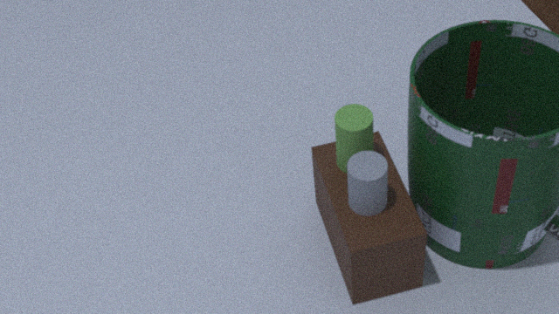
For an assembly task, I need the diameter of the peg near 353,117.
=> 1.8 cm
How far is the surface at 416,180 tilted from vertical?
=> 2 deg
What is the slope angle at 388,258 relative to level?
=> 90 deg
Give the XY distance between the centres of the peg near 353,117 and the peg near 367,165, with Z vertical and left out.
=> 2.7 cm
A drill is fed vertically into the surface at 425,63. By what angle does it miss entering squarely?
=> 90 deg
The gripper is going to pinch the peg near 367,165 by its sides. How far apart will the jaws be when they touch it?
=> 1.8 cm
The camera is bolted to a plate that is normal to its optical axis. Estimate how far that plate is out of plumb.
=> 47 deg
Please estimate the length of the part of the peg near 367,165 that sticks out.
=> 2.6 cm
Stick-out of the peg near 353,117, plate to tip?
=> 3.1 cm
